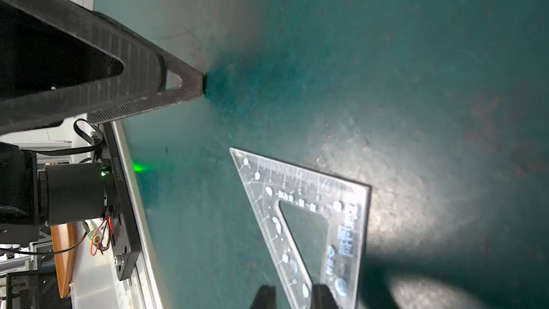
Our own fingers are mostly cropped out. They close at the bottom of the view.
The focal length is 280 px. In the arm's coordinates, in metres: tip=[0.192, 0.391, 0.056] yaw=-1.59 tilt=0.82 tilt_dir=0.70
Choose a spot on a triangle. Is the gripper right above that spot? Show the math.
Triangle: at (348, 230)
Spot straight below the gripper: (304, 294)
Error right in the picture: about 0.021 m
Error up in the picture: about 0.024 m
Picture right, in the arm's axes = (cos(yaw), sin(yaw)) = (cos(-1.59), sin(-1.59)) = (-0.019, -1.000)
Picture up, in the arm's axes = (-sin(yaw), cos(yaw)) = (1.000, -0.019)
Move = error right * picture right + error up * picture up = 0.021 * (-0.019, -1.000) + 0.024 * (1.000, -0.019) = (0.024, -0.021) m
Target = tip + move = (0.192, 0.391) + (0.024, -0.021) = (0.216, 0.370) m
Length of the move = sqrt(0.024^2 + (-0.021)^2) = 0.032 m
Lined up (within 0.02 m)? 0.032 >= 0.02, so no
